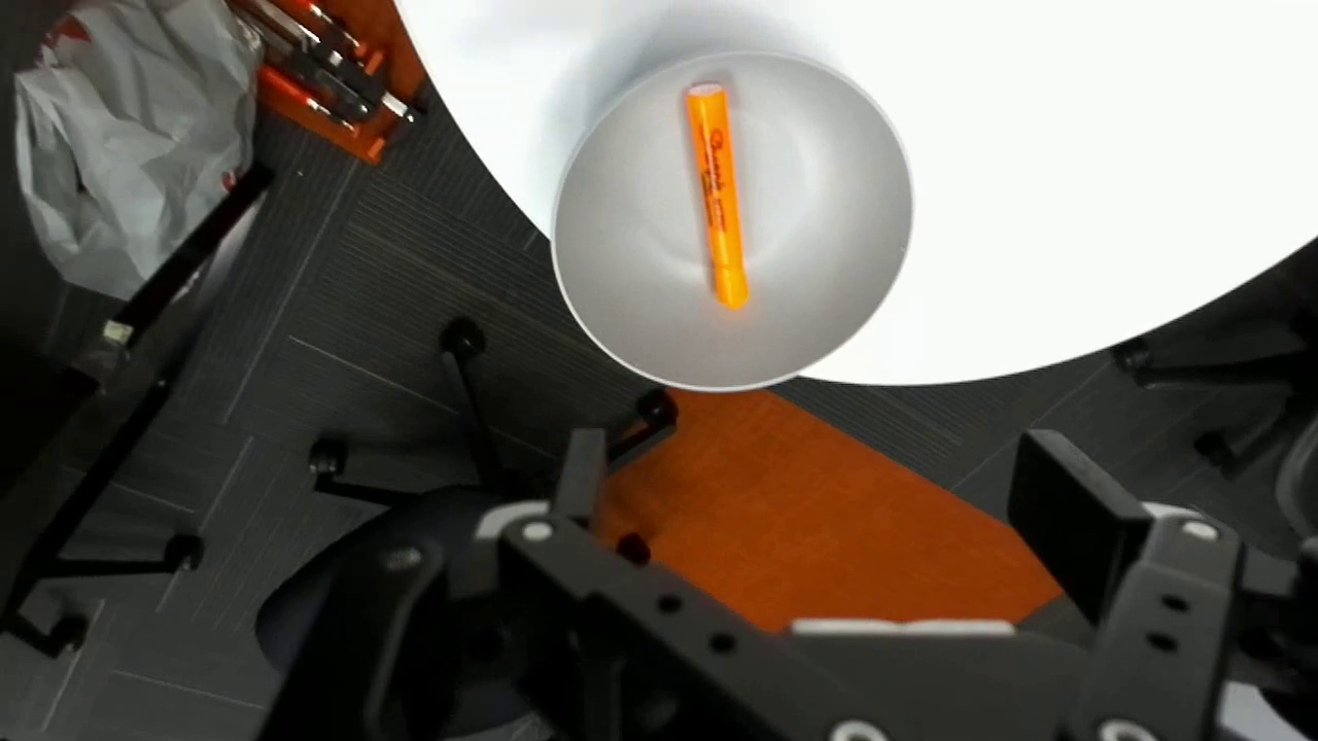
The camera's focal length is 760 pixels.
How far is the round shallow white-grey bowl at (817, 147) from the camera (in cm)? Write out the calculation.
Actual span ≈ 17.2 cm
Opposite edges: (614, 357), (852, 83)
Span in pixels = √((852 - 614)² + (357 - 83)²) = 363 px
Depth = focal length · actual span / span in pixels = 760 · 17.2 / 363 = 36.0 cm
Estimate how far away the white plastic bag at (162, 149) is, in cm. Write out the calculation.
Actual span ≈ 25.9 cm
Opposite edges: (16, 149), (250, 149)
Span in pixels = 250 - 16 = 234 px
Depth = focal length · actual span / span in pixels = 760 · 25.9 / 234 = 84.1 cm
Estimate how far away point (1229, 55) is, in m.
0.395
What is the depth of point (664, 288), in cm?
41.9
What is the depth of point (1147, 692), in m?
0.075
